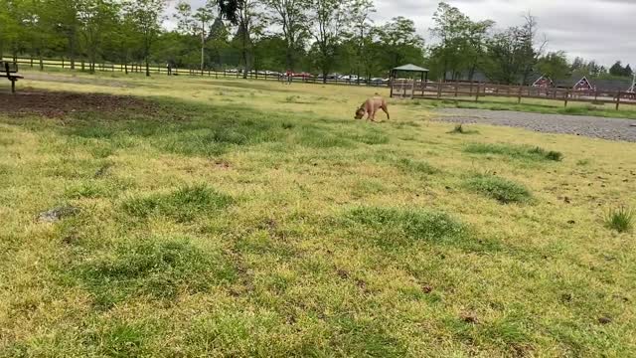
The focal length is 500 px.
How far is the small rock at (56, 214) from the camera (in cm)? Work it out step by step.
Edges: (39, 220), (77, 207)
Actual size ≈ 38.0 cm
Apparent size = sqrt((77 - 39)^2 + (220 - 207)^2) = 40 px
Depth = focal length * actual size / apparent size = 500 * 38.0 / 40 = 475.0 cm
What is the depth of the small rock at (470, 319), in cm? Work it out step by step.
Edges: (460, 317), (478, 319)
Actual size ≈ 12.3 cm
Apparent size = sqrt((478 - 460)^2 + (319 - 317)^2) = 18 px
Depth = focal length * actual size / apparent size = 500 * 12.3 / 18 = 341.7 cm
